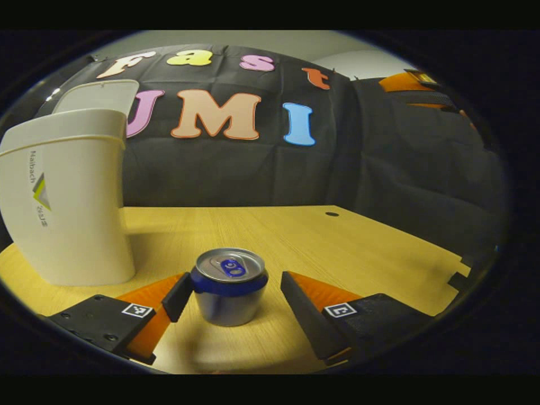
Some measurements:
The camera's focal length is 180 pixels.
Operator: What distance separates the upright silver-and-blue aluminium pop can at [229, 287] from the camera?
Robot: The upright silver-and-blue aluminium pop can at [229, 287] sits 11.3 cm from the camera.
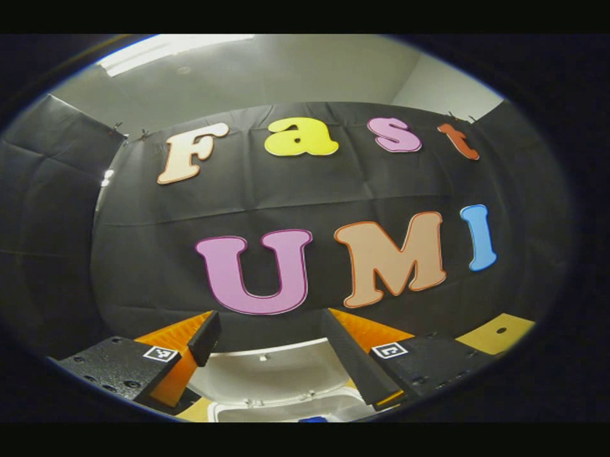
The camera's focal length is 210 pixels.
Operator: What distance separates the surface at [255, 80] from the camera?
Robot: The surface at [255, 80] sits 119.7 cm from the camera.
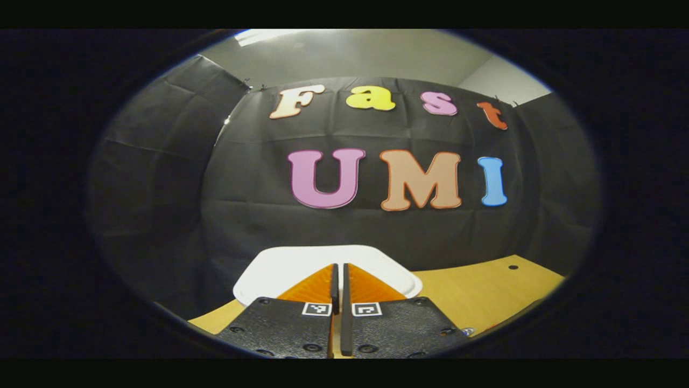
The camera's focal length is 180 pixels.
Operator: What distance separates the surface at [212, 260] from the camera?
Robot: The surface at [212, 260] sits 63.1 cm from the camera.
